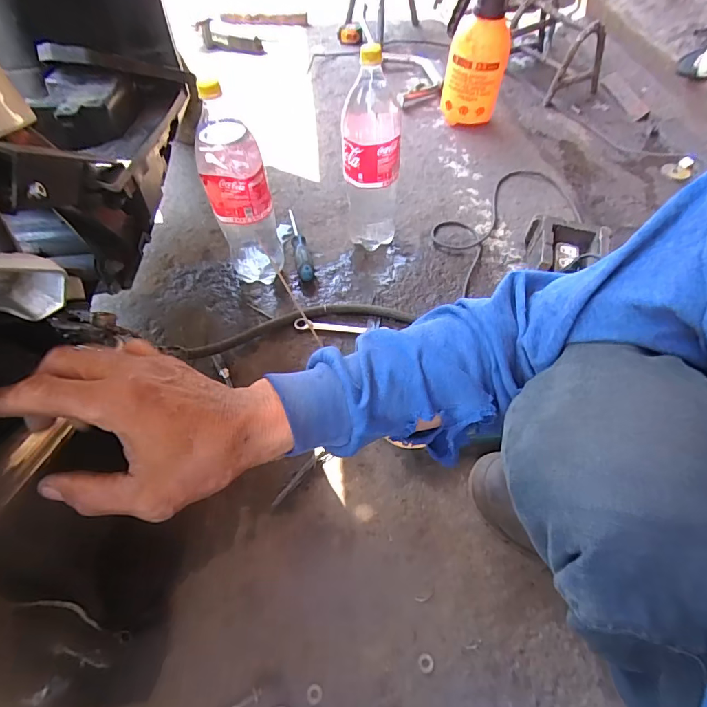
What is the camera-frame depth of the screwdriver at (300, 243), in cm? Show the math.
Opposite edges: (290, 209), (308, 283)
Real size across the line of sight ≈ 14.8 cm
Size in the image = √((308 − 290)² + (283 − 209)²) = 76 px
Focal length ≈ 440 px
Depth = focal length × real size ÷ size in the image = 440 × 14.8 ÷ 76 = 85.7 cm
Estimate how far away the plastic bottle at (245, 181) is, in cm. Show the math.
Opposite edges: (200, 77), (270, 285)
Real size across the line of sight ≈ 34.9 cm
Size in the image = √((270 − 200)² + (285 − 77)²) = 219 px
Depth = focal length × real size ÷ size in the image = 440 × 34.9 ÷ 219 = 70.1 cm
